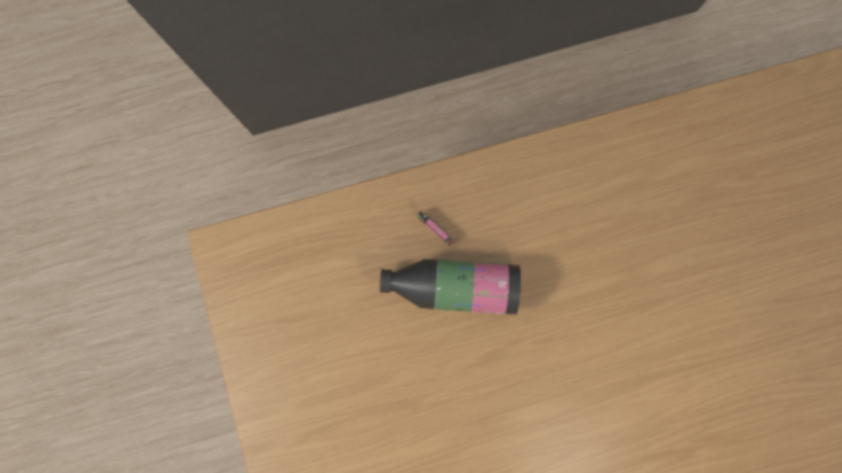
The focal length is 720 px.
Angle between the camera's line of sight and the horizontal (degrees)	83
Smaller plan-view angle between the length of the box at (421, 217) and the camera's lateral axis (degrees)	43
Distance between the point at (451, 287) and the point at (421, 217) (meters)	0.106
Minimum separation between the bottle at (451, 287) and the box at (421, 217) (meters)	0.021
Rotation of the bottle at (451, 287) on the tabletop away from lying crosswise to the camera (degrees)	4
